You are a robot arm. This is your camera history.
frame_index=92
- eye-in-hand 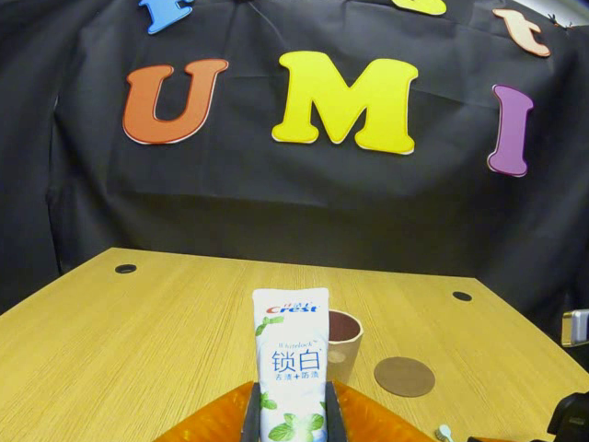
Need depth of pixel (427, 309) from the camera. 504 mm.
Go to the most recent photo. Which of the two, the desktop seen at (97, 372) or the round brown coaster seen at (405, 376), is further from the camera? The round brown coaster.
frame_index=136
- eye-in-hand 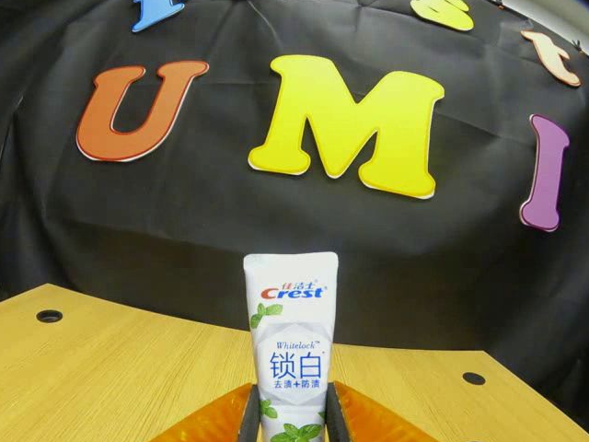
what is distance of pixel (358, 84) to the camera 512 mm.
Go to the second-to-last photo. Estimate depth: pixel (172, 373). 288 mm.
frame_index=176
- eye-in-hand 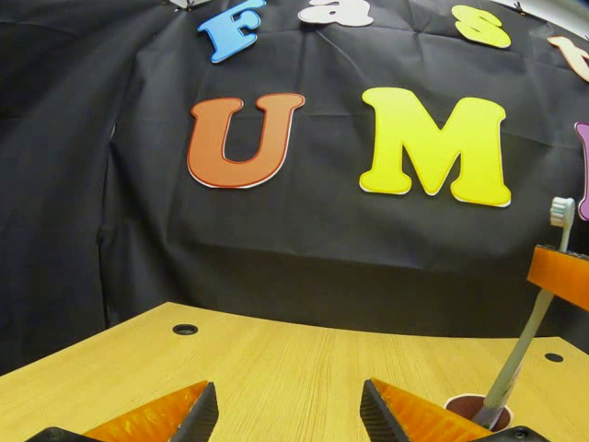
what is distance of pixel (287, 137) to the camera 648 mm.
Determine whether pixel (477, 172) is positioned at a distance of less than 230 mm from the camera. Nope.
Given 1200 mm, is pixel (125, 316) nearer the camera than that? Yep.
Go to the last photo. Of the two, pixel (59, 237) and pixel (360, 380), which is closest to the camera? Pixel (360, 380).
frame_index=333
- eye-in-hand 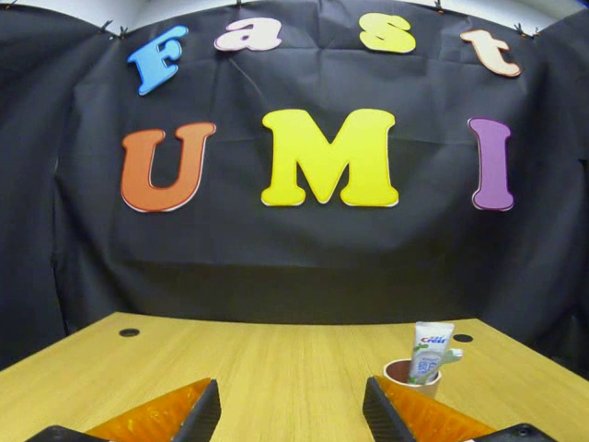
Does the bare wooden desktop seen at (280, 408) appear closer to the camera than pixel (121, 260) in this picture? Yep.
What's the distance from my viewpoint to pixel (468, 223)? 627 mm.
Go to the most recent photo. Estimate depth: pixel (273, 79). 648 mm.
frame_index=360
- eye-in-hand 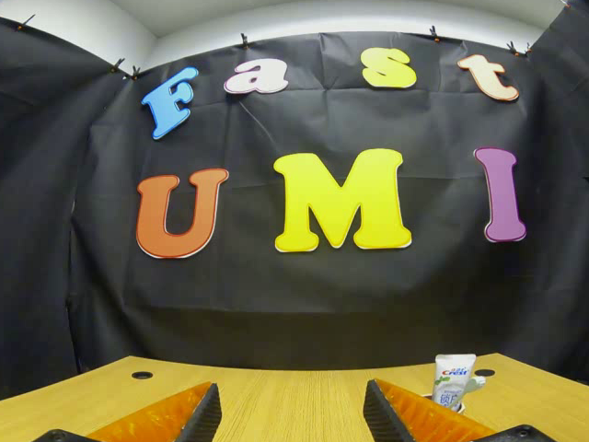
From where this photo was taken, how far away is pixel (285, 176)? 560 mm.
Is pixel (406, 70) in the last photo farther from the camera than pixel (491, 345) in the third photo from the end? Yep.
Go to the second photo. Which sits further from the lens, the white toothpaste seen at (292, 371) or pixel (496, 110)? Pixel (496, 110).
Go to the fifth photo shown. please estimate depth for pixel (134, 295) 531 mm.
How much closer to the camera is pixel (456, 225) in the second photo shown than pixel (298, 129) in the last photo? 82 mm.
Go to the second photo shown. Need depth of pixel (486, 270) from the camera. 504 mm.
